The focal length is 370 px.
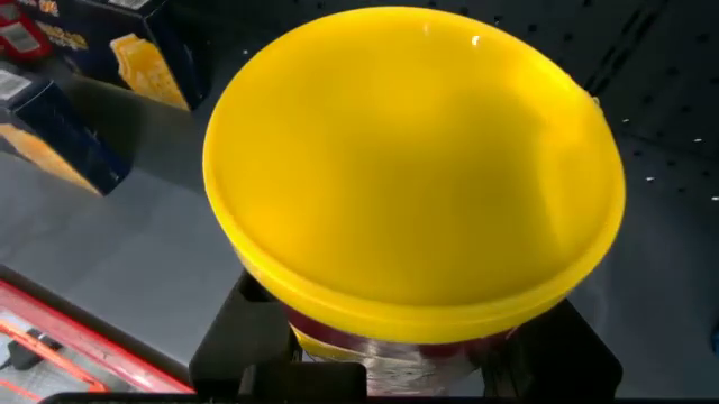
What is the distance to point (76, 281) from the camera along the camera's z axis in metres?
0.319

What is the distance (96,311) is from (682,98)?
1.681 ft

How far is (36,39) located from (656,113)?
634mm

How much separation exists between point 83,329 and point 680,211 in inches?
20.84

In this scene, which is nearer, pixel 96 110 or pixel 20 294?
pixel 20 294

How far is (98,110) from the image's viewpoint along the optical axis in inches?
16.01

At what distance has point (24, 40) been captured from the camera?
408mm

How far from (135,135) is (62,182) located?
85 millimetres

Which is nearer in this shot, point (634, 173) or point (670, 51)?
point (670, 51)

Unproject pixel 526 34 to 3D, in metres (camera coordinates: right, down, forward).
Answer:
(0.138, -0.138, 0.298)

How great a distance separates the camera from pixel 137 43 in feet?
1.115

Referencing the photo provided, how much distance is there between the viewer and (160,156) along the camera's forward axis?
386mm

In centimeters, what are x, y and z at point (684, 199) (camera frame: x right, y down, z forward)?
(30.7, -0.4, 34.2)

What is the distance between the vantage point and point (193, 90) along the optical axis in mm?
396

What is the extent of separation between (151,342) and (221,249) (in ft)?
0.298

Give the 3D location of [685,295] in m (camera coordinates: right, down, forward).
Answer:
(0.274, 0.078, 0.305)

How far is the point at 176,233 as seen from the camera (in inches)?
13.51

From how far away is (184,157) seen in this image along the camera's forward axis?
0.387 metres

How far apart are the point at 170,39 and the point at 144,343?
0.884 feet

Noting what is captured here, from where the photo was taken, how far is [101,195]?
0.366 meters

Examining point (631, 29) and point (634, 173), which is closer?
point (631, 29)
